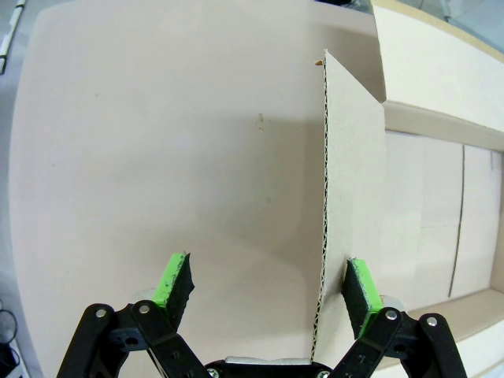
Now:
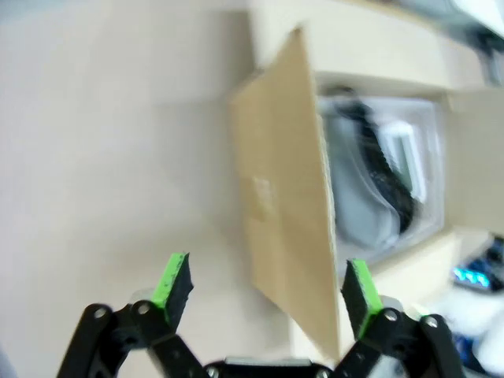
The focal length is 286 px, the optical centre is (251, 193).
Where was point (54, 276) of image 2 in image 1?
[104, 277]
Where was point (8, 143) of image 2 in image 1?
[79, 123]
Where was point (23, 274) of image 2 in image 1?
[69, 265]
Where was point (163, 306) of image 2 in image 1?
on the gripper
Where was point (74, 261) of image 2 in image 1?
[131, 266]
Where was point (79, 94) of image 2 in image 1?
[171, 86]
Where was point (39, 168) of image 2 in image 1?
[111, 157]
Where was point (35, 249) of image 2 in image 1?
[89, 243]
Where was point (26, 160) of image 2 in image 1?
[97, 145]
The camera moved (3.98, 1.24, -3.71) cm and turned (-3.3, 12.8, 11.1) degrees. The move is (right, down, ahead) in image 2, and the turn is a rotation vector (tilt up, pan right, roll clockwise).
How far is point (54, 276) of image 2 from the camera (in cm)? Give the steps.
Match in image 1: (104, 277)
Lens distortion: too large to triangulate
Estimated depth ≈ 29.4 cm
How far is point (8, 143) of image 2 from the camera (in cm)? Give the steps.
Match in image 1: (79, 123)
Lens distortion: too large to triangulate
Estimated depth ≈ 26.4 cm
